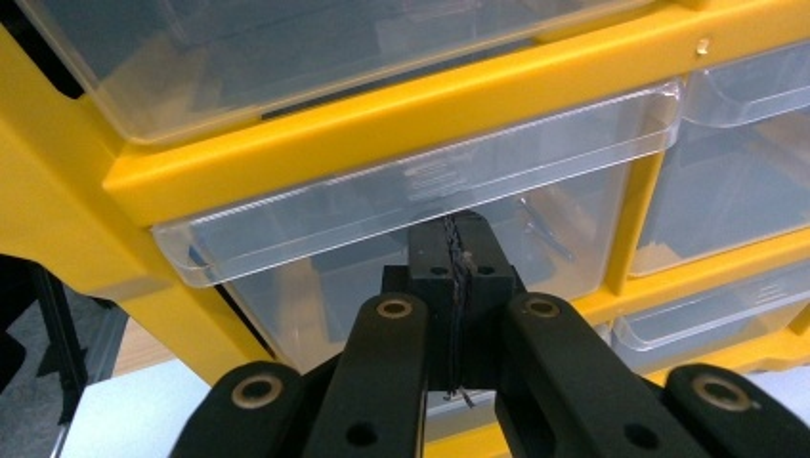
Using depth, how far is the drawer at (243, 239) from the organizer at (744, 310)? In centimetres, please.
18.1cm
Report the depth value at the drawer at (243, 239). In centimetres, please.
8.6cm
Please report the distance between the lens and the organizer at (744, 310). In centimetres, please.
15.7cm
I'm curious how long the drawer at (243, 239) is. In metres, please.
0.114m
